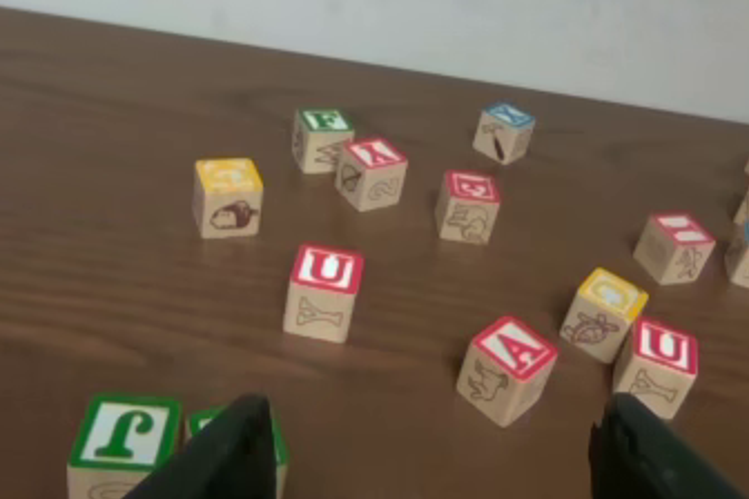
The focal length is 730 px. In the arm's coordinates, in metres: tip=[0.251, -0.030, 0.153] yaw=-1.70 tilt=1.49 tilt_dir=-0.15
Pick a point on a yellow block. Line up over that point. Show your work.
Yellow block: at (228, 197)
Spot straight below the gripper: below the image
Offset right in the image ≈ -0.072 m
Offset up in the image ≈ 0.252 m
Image right, in the arm's axes = (cos(yaw), sin(yaw)) = (cos(-1.70), sin(-1.70)) = (-0.129, -0.992)
Image up, in the arm's axes = (-sin(yaw), cos(yaw)) = (0.992, -0.129)
Move = offset right × image right + offset up × image up = -0.072 × (-0.129, -0.992) + 0.252 × (0.992, -0.129) = (0.259, 0.039) m
Target = tip + move = (0.251, -0.030) + (0.259, 0.039) = (0.510, 0.009) m
Length of the move = √(0.259² + 0.039²) = 0.262 m
Lined up already (within 0.02 m)? 0.262 ≥ 0.02, so no
